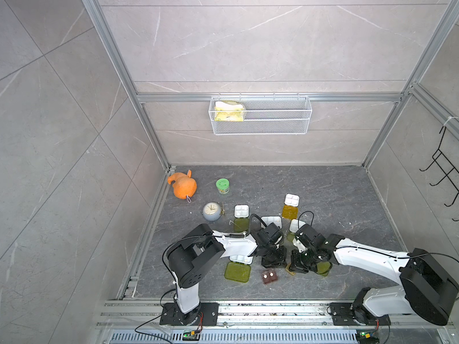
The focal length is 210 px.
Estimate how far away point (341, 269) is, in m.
0.85
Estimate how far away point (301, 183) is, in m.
1.15
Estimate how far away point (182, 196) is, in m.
1.03
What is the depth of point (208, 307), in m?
0.77
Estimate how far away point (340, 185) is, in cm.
114.0
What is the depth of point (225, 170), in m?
1.22
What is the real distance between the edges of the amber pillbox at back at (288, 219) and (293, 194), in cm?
13.7
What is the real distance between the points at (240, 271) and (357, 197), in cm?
69.8
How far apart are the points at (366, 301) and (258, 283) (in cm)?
37.8
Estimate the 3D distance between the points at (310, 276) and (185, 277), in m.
0.56
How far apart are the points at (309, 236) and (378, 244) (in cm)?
44.9
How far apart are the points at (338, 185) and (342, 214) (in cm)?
18.8
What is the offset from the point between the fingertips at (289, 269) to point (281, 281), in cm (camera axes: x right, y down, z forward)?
-3.1, 4.8, -0.2
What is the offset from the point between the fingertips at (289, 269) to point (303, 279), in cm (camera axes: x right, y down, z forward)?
5.9, 4.2, 0.5
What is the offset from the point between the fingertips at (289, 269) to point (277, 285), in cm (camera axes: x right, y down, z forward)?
-4.9, 5.8, -0.8
